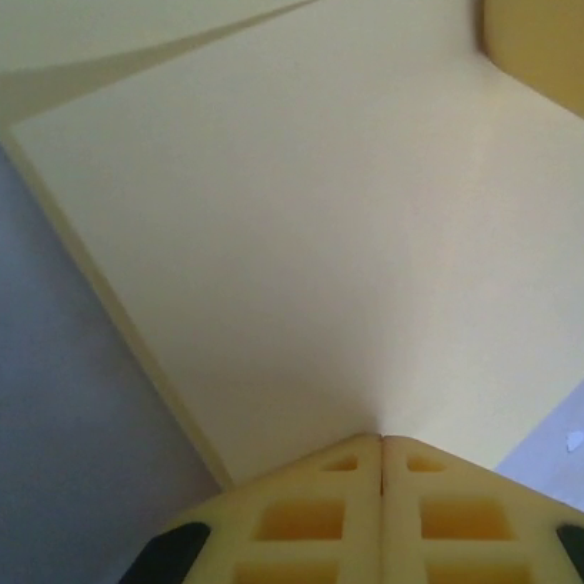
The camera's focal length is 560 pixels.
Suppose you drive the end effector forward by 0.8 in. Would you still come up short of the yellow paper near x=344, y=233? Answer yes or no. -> No
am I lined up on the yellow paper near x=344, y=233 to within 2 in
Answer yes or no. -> Yes
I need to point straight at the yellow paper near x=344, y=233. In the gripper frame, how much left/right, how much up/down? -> Left 0.2 in, then up 1.5 in
